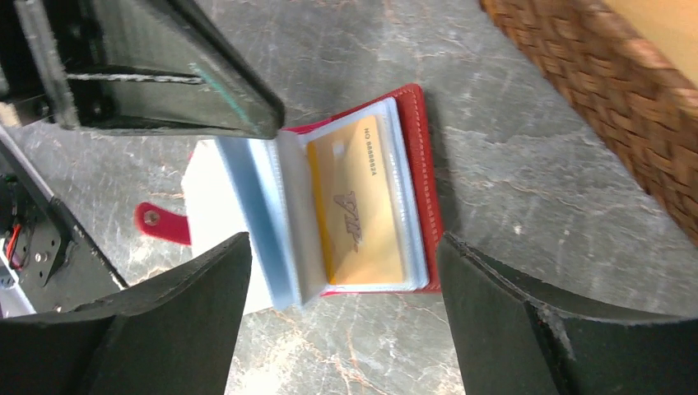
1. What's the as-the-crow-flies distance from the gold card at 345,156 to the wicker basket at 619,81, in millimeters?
121 mm.
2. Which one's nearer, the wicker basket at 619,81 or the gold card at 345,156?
The wicker basket.
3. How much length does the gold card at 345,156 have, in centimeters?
8.5 cm.
